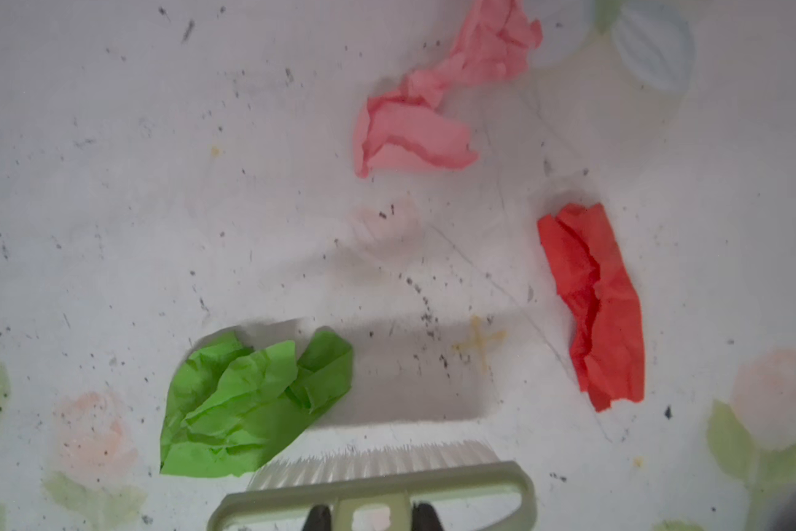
- How much jaw opening does the red scrap near column 578, row 242 require, in m?
- 0.029 m wide.
- I'm curious how long the red scrap near column 578, row 242 is. (Unit: m)
- My estimate is 0.085 m.
- what's the real distance the red scrap near column 578, row 242 to the green scrap near column 246, row 398
(Unit: m)
- roughly 0.164 m
- At what distance from the camera does the red scrap near column 578, row 242 appear, in m?
- About 0.180 m from the camera.
